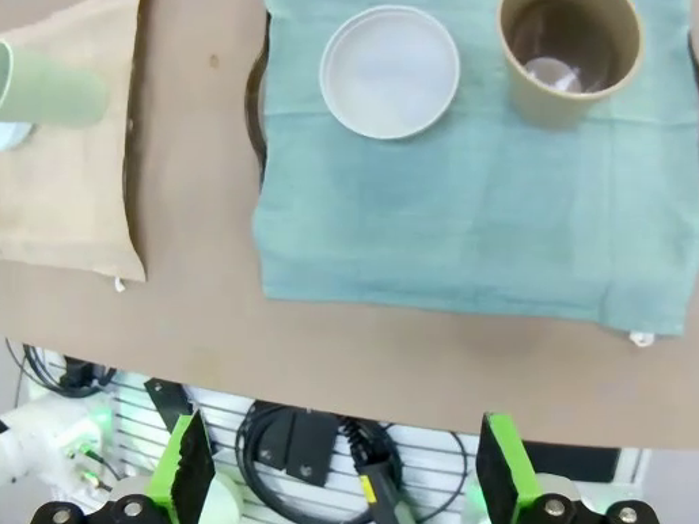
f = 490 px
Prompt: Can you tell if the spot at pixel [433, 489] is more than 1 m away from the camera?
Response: no

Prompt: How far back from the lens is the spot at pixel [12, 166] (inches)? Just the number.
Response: 22.3

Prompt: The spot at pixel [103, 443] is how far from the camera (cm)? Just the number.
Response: 74.5

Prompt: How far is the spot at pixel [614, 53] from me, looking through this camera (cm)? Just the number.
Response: 28.6

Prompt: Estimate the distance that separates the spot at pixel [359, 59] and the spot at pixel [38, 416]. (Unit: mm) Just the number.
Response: 727

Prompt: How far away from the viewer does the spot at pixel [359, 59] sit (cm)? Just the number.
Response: 39.6

